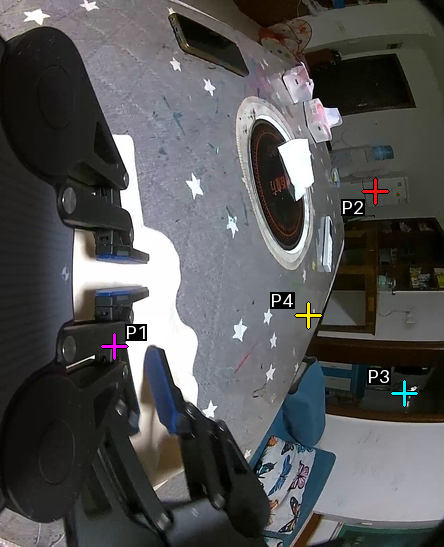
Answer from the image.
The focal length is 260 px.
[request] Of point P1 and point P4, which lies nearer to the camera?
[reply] point P1
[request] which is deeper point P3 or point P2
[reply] point P2
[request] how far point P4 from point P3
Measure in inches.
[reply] 150.2 inches
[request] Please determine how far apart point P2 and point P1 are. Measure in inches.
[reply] 184.6 inches
